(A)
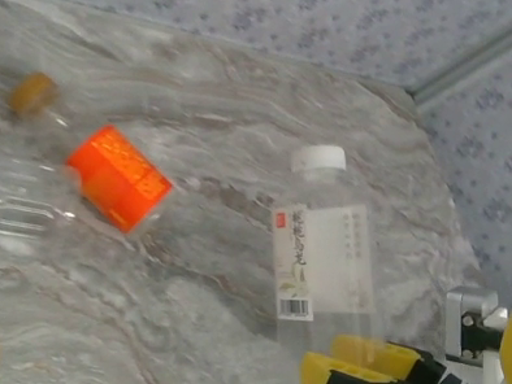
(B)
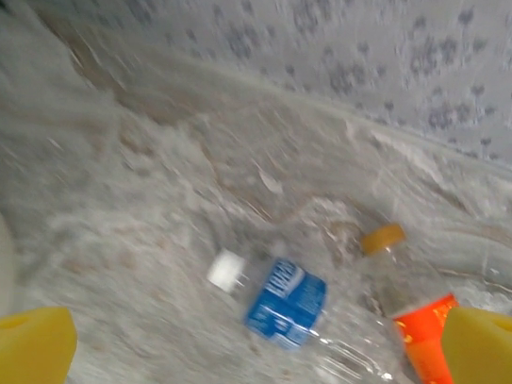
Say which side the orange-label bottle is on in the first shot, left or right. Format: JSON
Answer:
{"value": "left"}
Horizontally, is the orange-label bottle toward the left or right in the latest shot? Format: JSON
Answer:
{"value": "right"}
